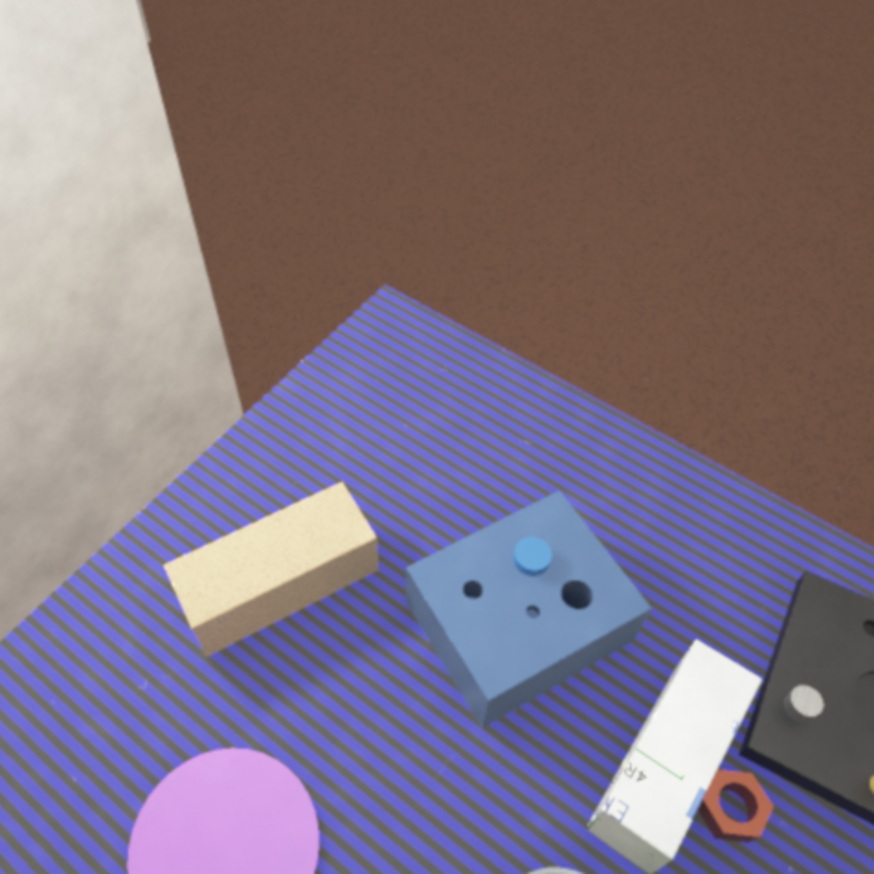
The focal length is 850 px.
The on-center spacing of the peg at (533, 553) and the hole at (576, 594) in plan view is 33 millimetres.
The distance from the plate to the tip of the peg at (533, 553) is 8 millimetres.
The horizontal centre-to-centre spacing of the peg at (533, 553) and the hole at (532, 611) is 33 millimetres.
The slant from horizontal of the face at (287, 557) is 0 deg.
